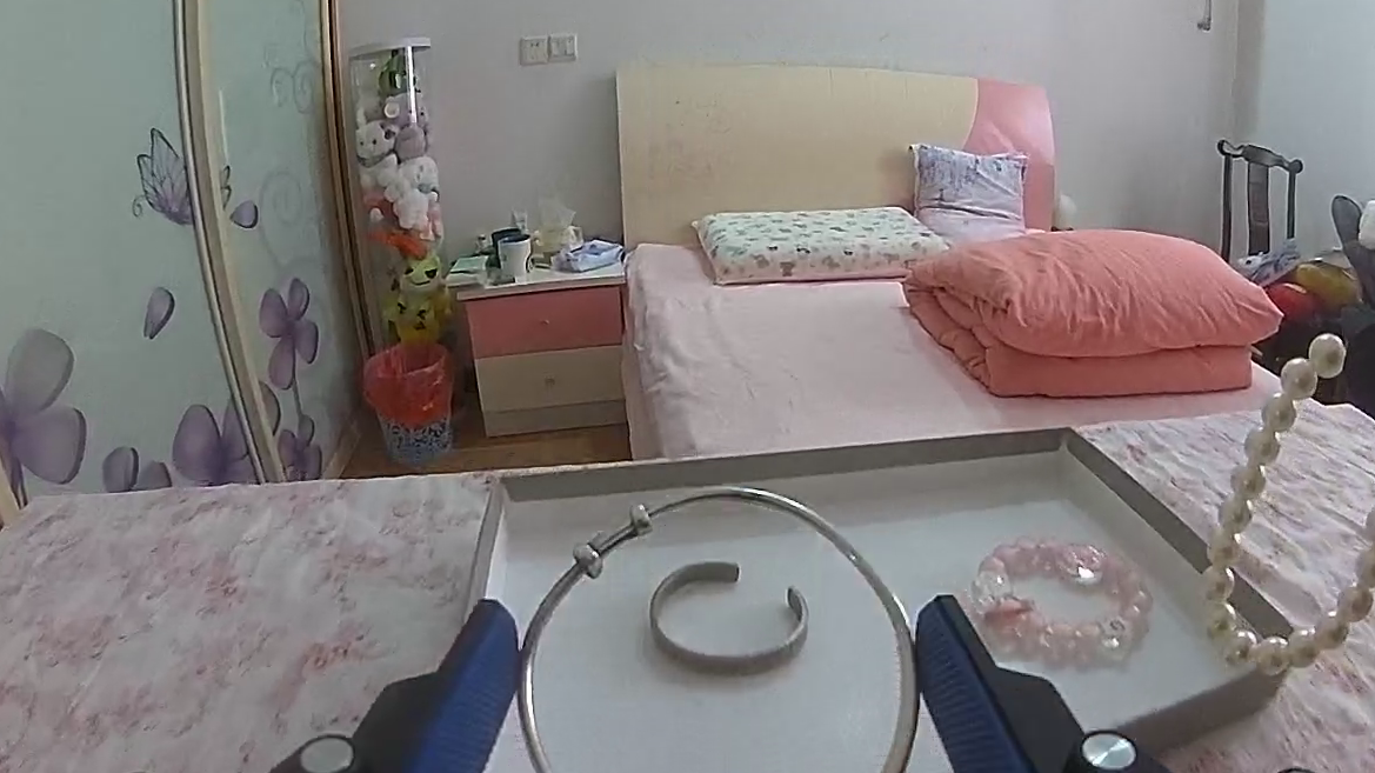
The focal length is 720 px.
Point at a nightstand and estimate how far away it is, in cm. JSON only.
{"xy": [548, 337], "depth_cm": 195.7}
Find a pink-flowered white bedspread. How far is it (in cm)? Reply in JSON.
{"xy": [182, 639], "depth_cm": 27.4}
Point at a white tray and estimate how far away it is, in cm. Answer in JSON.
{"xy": [712, 772], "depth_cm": 23.3}
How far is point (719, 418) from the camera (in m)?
1.180
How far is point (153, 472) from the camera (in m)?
0.998
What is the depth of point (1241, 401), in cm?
118.7
